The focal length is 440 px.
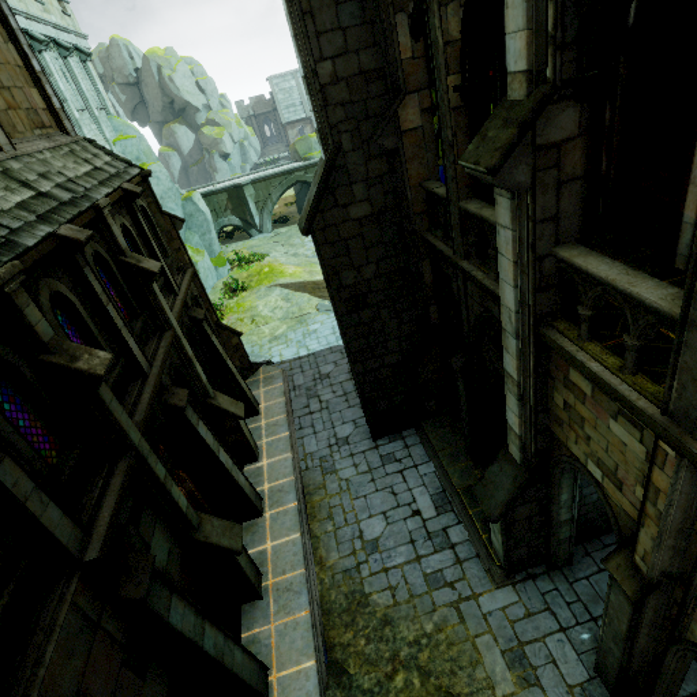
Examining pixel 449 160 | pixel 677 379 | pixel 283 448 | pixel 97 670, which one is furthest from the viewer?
pixel 283 448

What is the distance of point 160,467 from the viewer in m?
8.91

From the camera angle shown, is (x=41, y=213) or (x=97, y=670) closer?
(x=97, y=670)

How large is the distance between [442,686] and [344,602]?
292 cm

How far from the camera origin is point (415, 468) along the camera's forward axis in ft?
44.7

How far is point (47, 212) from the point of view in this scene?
8979mm

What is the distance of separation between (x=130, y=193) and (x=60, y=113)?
3284 millimetres

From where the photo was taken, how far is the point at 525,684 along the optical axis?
833 cm

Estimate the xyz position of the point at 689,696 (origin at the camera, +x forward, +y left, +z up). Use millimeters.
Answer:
(7539, -6274, -6398)

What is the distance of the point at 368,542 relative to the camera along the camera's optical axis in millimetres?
11871

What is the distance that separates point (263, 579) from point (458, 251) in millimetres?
9615

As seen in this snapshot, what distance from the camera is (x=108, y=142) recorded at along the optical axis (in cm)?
2495

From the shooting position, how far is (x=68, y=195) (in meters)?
10.2

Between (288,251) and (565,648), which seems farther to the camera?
(288,251)

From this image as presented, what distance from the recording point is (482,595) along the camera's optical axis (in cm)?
994

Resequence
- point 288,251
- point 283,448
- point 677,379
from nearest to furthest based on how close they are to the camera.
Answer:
point 677,379, point 283,448, point 288,251

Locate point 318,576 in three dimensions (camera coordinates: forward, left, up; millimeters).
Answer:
(11406, 772, -6037)

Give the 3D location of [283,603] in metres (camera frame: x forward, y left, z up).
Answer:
(10.73, 1.60, -6.35)

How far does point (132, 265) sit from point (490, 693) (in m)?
12.5

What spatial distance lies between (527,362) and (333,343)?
1483 cm

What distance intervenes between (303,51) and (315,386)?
1217 cm

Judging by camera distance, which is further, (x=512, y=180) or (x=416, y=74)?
(x=416, y=74)

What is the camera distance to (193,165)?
65171mm
